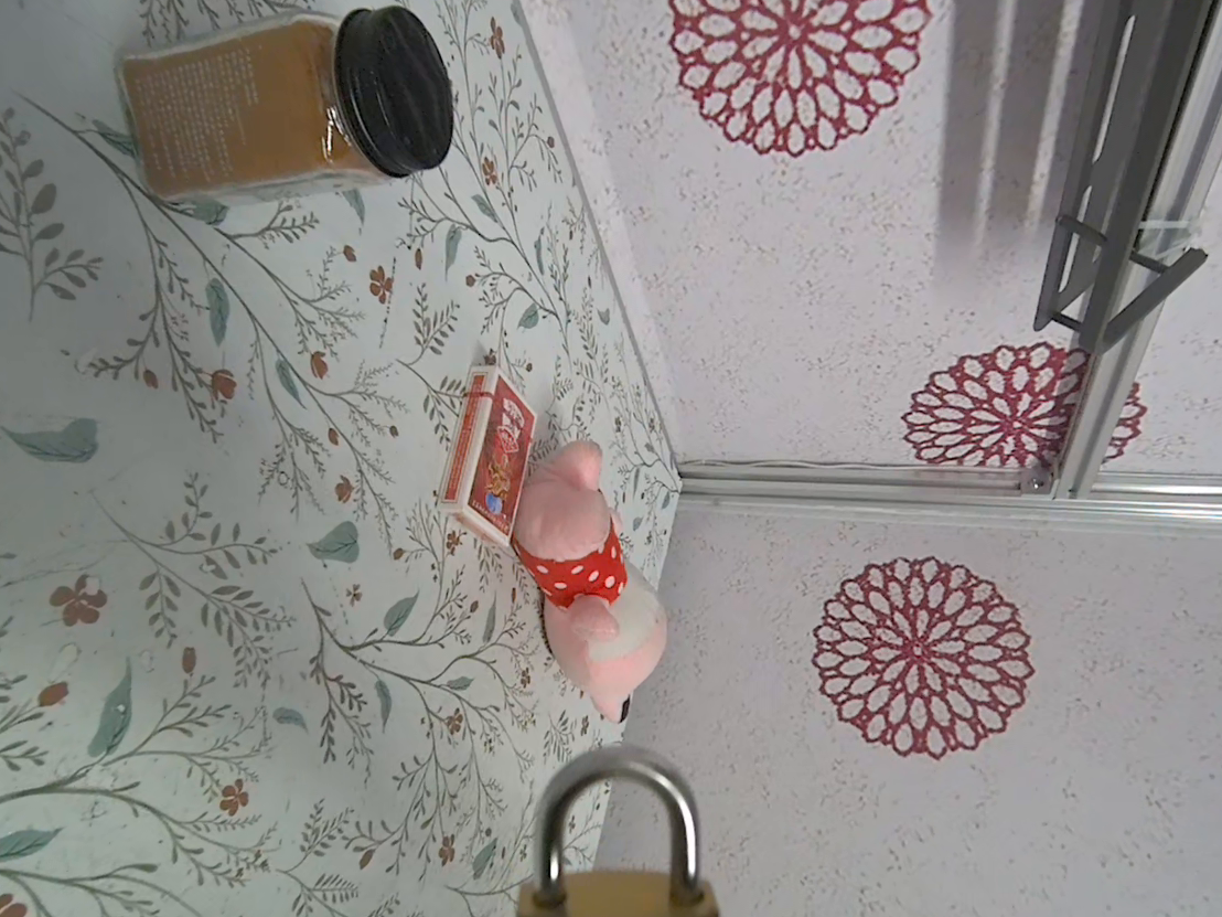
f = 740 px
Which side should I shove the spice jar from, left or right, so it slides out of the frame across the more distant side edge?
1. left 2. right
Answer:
1
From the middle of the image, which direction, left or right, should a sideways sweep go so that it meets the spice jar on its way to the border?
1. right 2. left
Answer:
2
